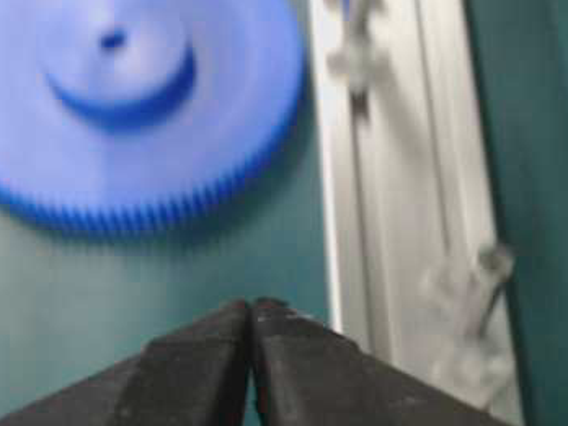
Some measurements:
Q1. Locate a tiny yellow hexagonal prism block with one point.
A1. I can't tell, because I don't see any tiny yellow hexagonal prism block.

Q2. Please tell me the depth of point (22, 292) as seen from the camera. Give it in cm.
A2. approx. 39.4 cm

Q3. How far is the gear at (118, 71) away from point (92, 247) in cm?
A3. approx. 7.3 cm

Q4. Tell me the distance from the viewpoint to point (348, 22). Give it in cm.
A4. approx. 41.1 cm

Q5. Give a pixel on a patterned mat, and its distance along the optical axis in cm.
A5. I can't see the patterned mat here.

